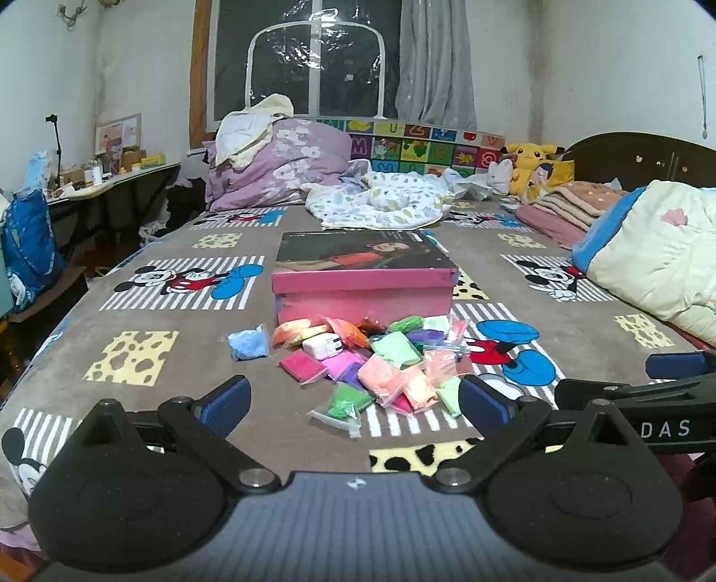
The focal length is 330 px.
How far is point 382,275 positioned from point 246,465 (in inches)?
17.43

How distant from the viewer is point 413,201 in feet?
3.763

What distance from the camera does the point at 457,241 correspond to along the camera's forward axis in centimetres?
100.2

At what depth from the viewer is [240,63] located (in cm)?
156.2

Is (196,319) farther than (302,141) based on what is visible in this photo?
No

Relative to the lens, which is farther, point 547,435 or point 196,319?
point 196,319

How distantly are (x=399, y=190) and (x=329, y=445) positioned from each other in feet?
3.478

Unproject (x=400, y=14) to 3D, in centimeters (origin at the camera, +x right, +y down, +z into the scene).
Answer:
(26.8, -171.2, 146.8)

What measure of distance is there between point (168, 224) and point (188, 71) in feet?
3.273

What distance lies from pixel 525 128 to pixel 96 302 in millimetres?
2481

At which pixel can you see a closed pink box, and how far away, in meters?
(362,286), 0.498 meters

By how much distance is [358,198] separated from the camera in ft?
4.361

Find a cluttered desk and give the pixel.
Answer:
[103, 179]

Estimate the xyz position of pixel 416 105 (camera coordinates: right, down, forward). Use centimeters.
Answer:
(35.7, -114.0, 172.7)

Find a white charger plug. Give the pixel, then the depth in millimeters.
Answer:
(323, 347), 454 millimeters

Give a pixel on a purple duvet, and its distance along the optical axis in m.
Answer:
(277, 165), 1.377 m

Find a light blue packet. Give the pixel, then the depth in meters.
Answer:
[248,344], 0.446 meters

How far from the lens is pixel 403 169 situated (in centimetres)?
197.4

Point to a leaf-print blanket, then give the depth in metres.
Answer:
(380, 201), 1.208 metres

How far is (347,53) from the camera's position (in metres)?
1.589

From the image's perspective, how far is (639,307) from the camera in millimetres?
626

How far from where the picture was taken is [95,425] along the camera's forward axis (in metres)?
0.068

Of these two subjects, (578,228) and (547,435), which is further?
(578,228)
